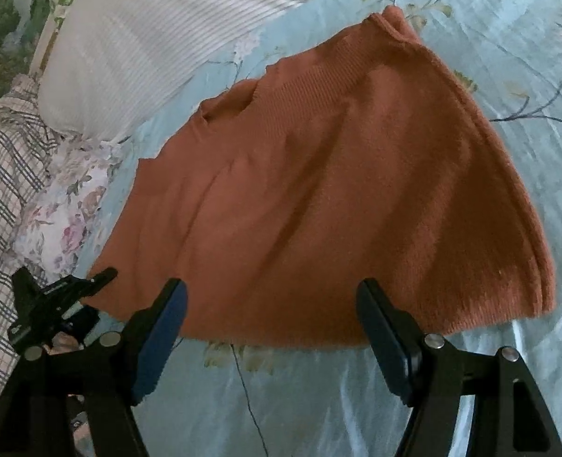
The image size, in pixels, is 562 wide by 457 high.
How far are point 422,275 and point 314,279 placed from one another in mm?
63

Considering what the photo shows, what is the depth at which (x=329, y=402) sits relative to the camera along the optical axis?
0.123 m

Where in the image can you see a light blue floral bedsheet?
[554, 132]

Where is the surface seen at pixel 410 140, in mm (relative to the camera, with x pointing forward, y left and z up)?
(154, -78, 51)

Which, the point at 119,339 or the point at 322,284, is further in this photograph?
the point at 322,284

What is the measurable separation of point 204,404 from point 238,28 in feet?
1.738

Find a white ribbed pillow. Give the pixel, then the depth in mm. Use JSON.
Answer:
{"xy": [203, 7], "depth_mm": 372}

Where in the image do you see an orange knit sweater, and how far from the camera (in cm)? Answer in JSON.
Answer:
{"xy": [320, 189], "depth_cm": 18.5}

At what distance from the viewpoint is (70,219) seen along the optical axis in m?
0.598

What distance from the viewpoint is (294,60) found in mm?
278

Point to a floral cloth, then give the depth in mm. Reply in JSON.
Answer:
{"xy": [68, 207], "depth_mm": 597}

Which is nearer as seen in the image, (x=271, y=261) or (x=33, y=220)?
(x=271, y=261)

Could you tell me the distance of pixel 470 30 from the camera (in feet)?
0.508

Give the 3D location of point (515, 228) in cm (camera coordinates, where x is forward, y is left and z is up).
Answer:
(9.6, -10.4, -0.2)

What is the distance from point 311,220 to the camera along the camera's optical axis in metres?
0.180

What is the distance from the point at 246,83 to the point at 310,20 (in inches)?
5.82

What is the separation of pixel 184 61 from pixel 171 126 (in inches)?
5.44

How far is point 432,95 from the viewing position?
15.1 cm

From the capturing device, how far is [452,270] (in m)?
0.112

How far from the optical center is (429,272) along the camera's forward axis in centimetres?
12.0

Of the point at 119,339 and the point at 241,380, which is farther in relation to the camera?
the point at 241,380
